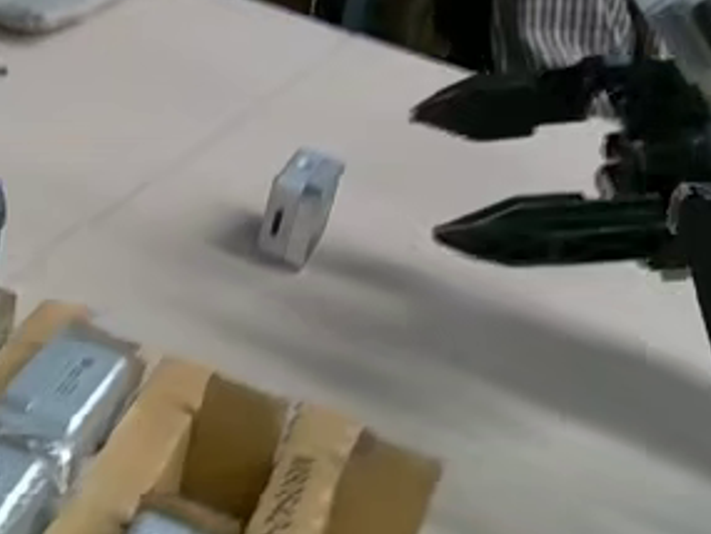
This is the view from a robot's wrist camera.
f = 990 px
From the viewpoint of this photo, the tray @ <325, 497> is 26.8 centimetres away.
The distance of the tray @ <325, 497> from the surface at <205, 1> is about 51.4 centimetres.
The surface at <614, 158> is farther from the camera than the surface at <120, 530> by 12.7 centimetres.
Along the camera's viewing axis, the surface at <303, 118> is 56.7 centimetres out.
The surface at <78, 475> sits 24.5 centimetres from the camera.
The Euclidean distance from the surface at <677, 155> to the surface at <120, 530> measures 21.9 centimetres.
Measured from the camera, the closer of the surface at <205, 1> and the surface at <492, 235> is the surface at <492, 235>.
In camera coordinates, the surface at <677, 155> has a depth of 34.6 centimetres.
